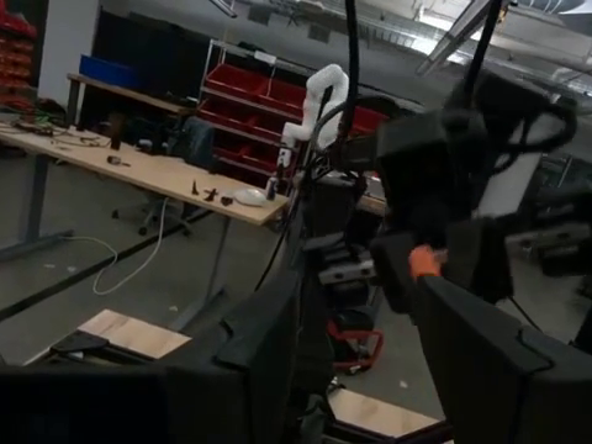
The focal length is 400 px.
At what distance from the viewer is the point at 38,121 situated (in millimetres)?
2661

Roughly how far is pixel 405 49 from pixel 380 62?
0.323 metres

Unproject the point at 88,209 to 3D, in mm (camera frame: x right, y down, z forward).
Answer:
(-1841, -115, 3701)

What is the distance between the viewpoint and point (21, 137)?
2248 millimetres

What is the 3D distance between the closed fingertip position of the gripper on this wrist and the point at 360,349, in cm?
243.4

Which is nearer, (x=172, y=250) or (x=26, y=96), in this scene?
(x=172, y=250)

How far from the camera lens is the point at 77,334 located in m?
0.701

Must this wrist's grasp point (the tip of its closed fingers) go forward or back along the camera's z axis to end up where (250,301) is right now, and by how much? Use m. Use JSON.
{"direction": "back", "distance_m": 0.022}

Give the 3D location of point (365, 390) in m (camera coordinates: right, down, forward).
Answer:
(0.397, 0.955, 2.224)

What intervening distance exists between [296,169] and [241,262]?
130.9 centimetres

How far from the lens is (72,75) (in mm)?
4521

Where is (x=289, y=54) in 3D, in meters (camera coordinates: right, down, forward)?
(-0.072, -2.010, 4.832)

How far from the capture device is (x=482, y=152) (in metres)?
0.247

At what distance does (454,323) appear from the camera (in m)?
0.079

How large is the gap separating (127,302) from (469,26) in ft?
12.490

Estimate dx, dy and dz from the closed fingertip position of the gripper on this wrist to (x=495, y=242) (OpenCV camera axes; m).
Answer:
(0.099, -0.008, 0.119)

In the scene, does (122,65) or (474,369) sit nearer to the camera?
(474,369)

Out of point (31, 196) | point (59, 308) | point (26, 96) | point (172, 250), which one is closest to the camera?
point (59, 308)

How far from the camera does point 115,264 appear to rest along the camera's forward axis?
113.00 inches

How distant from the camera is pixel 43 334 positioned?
6.619ft

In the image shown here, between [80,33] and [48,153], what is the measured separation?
11.027 feet

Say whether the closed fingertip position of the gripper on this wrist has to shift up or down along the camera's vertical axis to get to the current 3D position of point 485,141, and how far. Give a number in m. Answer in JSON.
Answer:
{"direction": "up", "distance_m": 0.071}

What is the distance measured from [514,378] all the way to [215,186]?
2.351 metres

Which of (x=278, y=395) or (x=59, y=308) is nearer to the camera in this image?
(x=278, y=395)

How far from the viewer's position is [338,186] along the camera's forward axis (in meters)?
0.611

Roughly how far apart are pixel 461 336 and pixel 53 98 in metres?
5.704

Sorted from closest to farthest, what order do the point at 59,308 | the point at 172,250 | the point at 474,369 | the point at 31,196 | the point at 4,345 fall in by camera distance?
1. the point at 474,369
2. the point at 4,345
3. the point at 59,308
4. the point at 31,196
5. the point at 172,250
